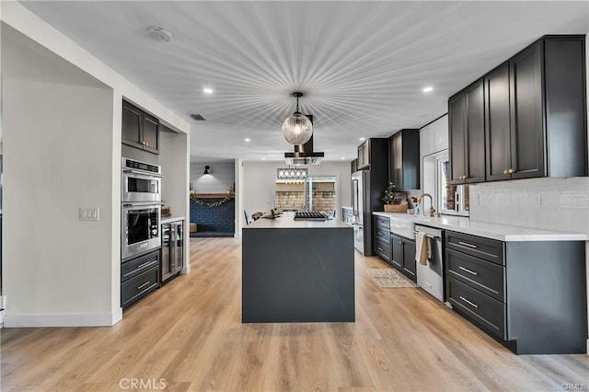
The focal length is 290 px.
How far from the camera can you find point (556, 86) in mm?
2352

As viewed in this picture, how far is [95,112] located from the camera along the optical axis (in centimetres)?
288

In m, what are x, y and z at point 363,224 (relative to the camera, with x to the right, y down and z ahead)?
(1.42, 0.60, 6.12)

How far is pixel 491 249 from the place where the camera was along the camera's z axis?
8.02 ft

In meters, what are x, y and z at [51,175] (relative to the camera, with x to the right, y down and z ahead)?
(-2.34, -0.20, 2.85)

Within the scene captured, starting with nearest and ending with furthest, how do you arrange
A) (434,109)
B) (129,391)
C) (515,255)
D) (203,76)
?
(129,391)
(515,255)
(203,76)
(434,109)

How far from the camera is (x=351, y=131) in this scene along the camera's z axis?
553 centimetres

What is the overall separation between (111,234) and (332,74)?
8.89ft

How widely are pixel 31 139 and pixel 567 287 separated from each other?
4.85 meters

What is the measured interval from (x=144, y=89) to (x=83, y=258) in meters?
1.95

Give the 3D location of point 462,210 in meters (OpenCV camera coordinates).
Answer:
(2.41, 0.20, 4.22)

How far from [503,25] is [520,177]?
1264mm

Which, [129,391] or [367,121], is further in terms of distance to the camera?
[367,121]

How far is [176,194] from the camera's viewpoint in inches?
192

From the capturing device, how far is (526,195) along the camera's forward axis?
113 inches

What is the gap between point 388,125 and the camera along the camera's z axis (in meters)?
5.15

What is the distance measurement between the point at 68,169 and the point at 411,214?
4893 millimetres

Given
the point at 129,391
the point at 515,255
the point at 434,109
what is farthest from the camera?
the point at 434,109

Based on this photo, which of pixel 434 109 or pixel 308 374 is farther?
pixel 434 109

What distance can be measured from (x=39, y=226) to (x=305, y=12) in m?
3.06

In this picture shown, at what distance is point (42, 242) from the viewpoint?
9.23 ft

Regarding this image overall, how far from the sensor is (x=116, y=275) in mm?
2945

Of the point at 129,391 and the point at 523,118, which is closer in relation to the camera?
the point at 129,391
